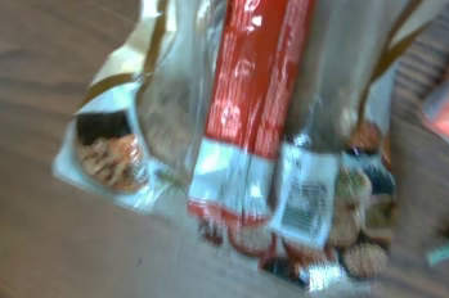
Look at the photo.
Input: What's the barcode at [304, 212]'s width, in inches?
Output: Looks like 0.6 in.
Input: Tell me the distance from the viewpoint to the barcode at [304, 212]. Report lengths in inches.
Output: Roughly 6.1 in.
